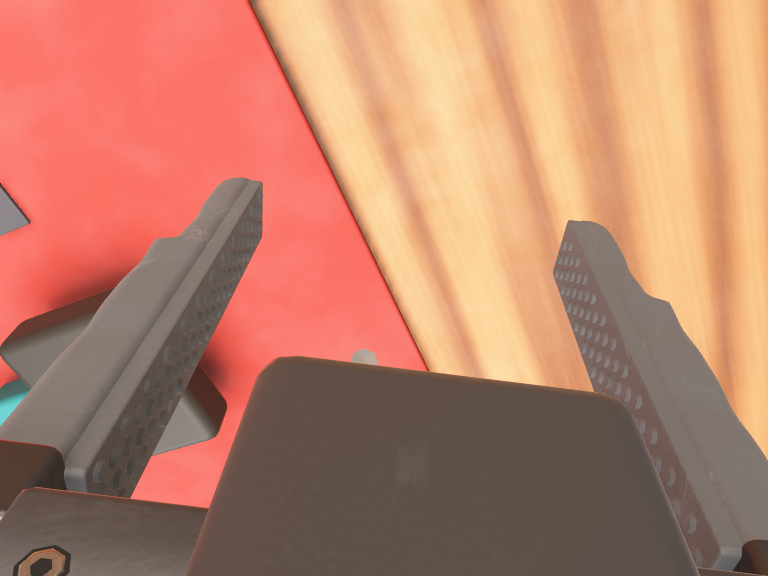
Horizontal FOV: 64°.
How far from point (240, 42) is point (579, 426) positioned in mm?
302

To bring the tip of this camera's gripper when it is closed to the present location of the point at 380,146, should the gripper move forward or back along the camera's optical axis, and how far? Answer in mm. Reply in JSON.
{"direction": "forward", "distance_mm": 171}

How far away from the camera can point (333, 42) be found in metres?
0.310

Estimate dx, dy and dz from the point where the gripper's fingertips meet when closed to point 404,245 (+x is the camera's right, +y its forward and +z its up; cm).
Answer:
(0.5, 20.4, 0.9)

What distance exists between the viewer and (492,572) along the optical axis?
3.6 centimetres

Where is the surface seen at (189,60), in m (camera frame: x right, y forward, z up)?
(-0.098, 0.311, 0.114)

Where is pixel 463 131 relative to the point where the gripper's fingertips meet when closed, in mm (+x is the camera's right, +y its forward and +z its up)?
(35, 164, 68)

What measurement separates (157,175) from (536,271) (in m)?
0.228

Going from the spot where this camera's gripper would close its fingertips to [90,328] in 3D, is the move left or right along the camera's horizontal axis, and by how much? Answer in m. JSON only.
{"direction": "left", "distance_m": 0.056}

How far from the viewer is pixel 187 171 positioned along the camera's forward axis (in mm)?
344

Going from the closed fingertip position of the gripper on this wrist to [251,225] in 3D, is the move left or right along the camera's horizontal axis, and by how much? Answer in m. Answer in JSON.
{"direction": "left", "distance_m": 0.041}

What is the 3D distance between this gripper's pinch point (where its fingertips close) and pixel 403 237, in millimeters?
202

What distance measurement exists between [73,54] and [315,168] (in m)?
0.133

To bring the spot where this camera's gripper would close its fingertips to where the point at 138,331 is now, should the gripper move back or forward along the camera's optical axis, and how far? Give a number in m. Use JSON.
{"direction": "back", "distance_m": 0.066}

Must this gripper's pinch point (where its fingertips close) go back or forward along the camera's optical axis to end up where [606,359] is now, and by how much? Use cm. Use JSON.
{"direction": "back", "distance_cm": 4.5}

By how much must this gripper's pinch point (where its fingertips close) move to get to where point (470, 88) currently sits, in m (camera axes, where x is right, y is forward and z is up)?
(0.037, 0.152, 0.087)

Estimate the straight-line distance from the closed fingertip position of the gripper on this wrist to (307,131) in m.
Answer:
0.181

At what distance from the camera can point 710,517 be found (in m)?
0.083

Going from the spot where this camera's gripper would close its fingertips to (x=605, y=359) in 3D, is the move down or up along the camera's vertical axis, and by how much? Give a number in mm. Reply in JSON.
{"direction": "down", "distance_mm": 31}

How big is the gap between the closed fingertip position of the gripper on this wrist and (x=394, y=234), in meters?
0.201
